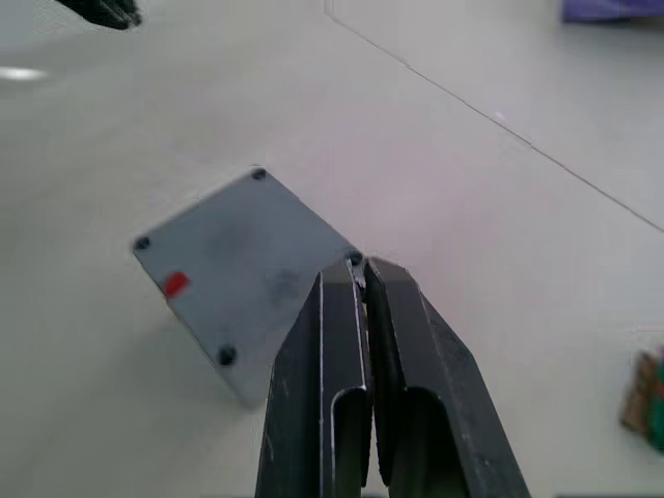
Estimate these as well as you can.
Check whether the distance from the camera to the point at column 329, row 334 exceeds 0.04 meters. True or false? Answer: true
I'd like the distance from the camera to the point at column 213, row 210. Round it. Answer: 0.17 meters
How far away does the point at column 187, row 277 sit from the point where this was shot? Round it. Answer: 0.16 meters
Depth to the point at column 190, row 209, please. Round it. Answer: 0.17 meters
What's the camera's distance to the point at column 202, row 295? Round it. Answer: 0.15 meters
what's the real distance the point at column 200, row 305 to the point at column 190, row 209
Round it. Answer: 0.05 meters
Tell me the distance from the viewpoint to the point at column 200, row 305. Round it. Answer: 0.15 meters
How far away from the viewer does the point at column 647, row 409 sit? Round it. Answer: 0.17 meters
